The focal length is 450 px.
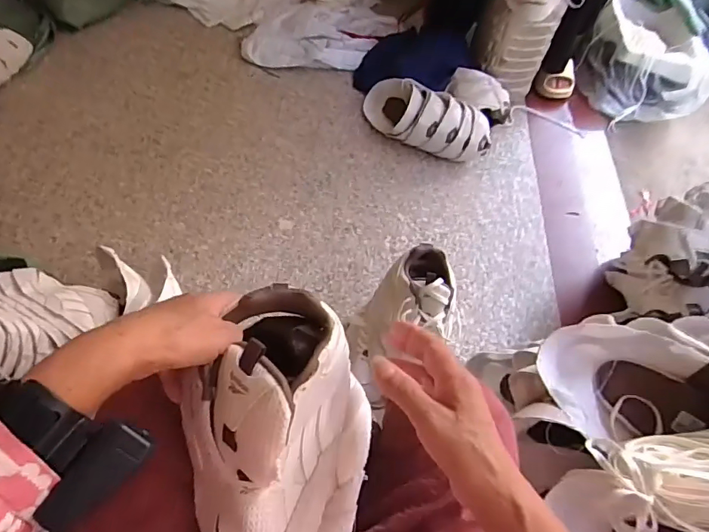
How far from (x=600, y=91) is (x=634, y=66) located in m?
0.10

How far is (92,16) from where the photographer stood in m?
1.39

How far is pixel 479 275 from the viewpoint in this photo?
108.4cm

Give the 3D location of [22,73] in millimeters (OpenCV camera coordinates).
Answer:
(-974, -566, 1245)

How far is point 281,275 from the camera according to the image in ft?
3.32

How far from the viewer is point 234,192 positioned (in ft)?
3.66

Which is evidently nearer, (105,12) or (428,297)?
(428,297)

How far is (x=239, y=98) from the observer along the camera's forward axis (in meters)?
1.31

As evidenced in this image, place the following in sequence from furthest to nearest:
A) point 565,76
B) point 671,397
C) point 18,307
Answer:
1. point 565,76
2. point 18,307
3. point 671,397

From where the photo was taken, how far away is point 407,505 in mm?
436

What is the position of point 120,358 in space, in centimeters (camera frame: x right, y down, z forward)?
(-14.9, 5.9, 27.6)

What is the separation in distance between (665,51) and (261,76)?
125.3cm

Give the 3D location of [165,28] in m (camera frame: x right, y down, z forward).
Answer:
(-0.641, -0.801, 1.478)

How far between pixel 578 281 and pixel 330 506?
3.210ft

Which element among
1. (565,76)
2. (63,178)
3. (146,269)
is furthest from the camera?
(565,76)

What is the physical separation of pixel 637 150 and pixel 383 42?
81.6 centimetres

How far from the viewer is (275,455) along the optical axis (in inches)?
11.92

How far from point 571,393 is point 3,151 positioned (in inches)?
53.16

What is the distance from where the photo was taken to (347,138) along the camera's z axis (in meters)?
1.26

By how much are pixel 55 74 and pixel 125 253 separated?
0.72 metres

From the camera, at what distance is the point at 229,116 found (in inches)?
49.95

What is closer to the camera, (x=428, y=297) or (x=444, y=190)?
(x=428, y=297)

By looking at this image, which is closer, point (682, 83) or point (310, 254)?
point (310, 254)
